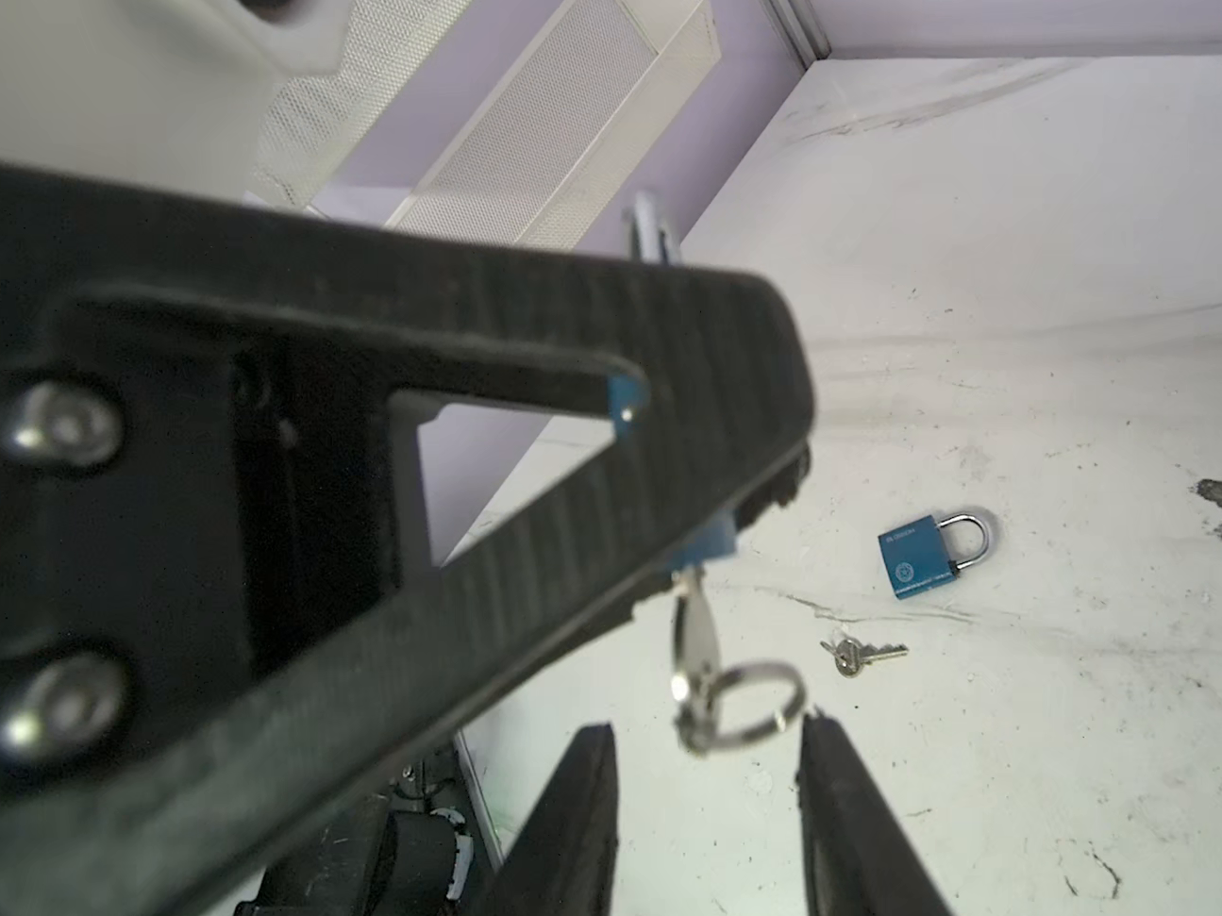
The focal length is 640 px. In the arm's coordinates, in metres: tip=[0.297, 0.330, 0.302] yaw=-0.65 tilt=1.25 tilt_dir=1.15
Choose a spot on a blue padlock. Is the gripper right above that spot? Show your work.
Blue padlock: pixel (914, 555)
Where the gripper would land: (1066, 893)
Offset right in the image ≈ -0.026 m
Offset up in the image ≈ 0.148 m
Image right, in the arm's axes = (cos(yaw), sin(yaw)) = (cos(-0.65), sin(-0.65)) = (0.796, -0.605)
Image up, in the arm's axes = (-sin(yaw), cos(yaw)) = (0.605, 0.796)
Move = offset right × image right + offset up × image up = -0.026 × (0.796, -0.605) + 0.148 × (0.605, 0.796) = (0.069, 0.134) m
Goal = tip + move = (0.297, 0.330) + (0.069, 0.134) = (0.366, 0.464) m
Distance to move = √(0.069² + 0.134²) = 0.151 m
Lined up (within 0.02 m)? 0.151 ≥ 0.02, so no
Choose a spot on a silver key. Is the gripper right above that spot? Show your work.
Silver key: pixel (852, 653)
Where the gripper would land: (1066, 893)
Offset right in the image ≈ -0.079 m
Offset up in the image ≈ 0.110 m
Image right, in the arm's axes = (cos(yaw), sin(yaw)) = (cos(-0.65), sin(-0.65)) = (0.796, -0.605)
Image up, in the arm's axes = (-sin(yaw), cos(yaw)) = (0.605, 0.796)
Move = offset right × image right + offset up × image up = -0.079 × (0.796, -0.605) + 0.110 × (0.605, 0.796) = (0.004, 0.135) m
Goal = tip + move = (0.297, 0.330) + (0.004, 0.135) = (0.301, 0.465) m
Distance to move = √(0.004² + 0.135²) = 0.135 m
Lined up (within 0.02 m)? 0.135 ≥ 0.02, so no
